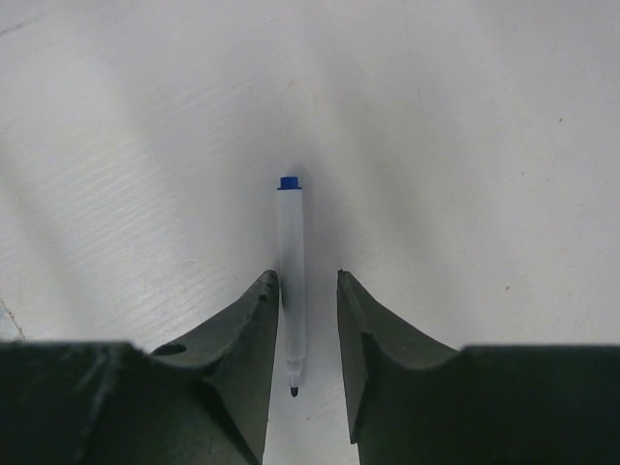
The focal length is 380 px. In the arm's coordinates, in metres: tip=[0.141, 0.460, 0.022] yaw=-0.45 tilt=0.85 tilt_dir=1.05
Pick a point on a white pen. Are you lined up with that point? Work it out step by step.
White pen: pixel (291, 271)
Going straight down, the gripper lands at: (307, 278)
Offset right in the picture ~ -0.007 m
Offset up in the picture ~ 0.002 m
Picture right, in the arm's axes = (cos(yaw), sin(yaw)) = (cos(-0.45), sin(-0.45)) = (0.900, -0.435)
Picture up, in the arm's axes = (-sin(yaw), cos(yaw)) = (0.435, 0.900)
Move = offset right * picture right + offset up * picture up = -0.007 * (0.900, -0.435) + 0.002 * (0.435, 0.900) = (-0.005, 0.005) m
Goal = tip + move = (0.141, 0.460) + (-0.005, 0.005) = (0.136, 0.465) m
Length of the move = sqrt((-0.005)**2 + 0.005**2) = 0.007 m
Lined up (within 0.02 m)? 0.007 < 0.02, so yes
